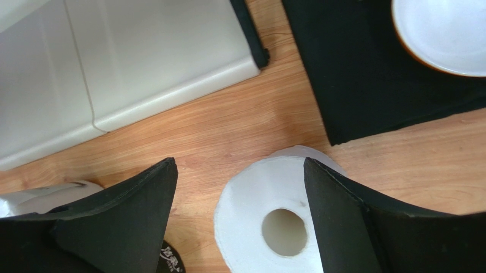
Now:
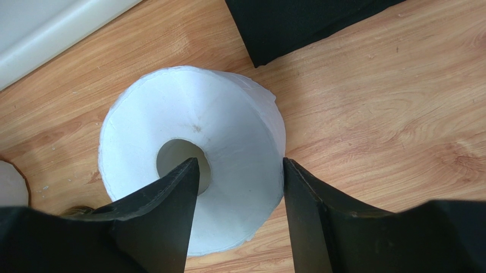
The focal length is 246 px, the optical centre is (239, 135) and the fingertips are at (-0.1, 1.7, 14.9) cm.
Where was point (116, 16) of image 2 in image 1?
[219, 89]
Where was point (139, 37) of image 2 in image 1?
[233, 106]
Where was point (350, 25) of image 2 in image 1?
[418, 123]
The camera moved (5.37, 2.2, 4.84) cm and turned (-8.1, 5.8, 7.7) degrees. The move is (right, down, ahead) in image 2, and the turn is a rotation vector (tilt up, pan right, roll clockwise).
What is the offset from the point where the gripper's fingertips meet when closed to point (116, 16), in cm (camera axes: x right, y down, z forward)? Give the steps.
Same point in image 1: (219, 89)
Lens distortion: small
Corrected for the turn = (219, 89) rotated by (8.1, -5.8, -7.7) degrees = (184, 56)
Shift in x = 184 - 116 = 68 px
Pixels from centre = 184 - 239 = -55 px
Depth = (focal length * move right - pixels from centre * move ahead) / shift = (246 * 5.37 - (-55) * 4.84) / 68 = (1321.02 - (-266.2)) / 68 = 1587.22 / 68 = 23.3 cm
Right of the camera: about -11.8 cm
Down from the camera: about -11.5 cm
Offset = (right, down, depth) - fingertips = (-11.8, -11.5, 23.3) - (-0.1, 1.7, 14.9) = (-11.7, -13.2, 8.4) cm
Between the fingers? no
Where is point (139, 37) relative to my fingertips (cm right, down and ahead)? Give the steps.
Same point in image 1: (233, 106)
Lens distortion: small
Corrected for the turn = (233, 106) rotated by (8.1, -5.8, -7.7) degrees = (201, 72)
Shift in x = 201 - 139 = 62 px
Pixels from centre = 201 - 239 = -38 px
Depth = (focal length * move right - pixels from centre * move ahead) / shift = (246 * 5.37 - (-38) * 4.84) / 62 = (1321.02 - (-183.92)) / 62 = 1504.94 / 62 = 24.3 cm
Right of the camera: about -10.0 cm
Down from the camera: about -9.8 cm
Offset = (right, down, depth) - fingertips = (-10.0, -9.8, 24.3) - (-0.1, 1.7, 14.9) = (-9.9, -11.5, 9.4) cm
Between the fingers? no
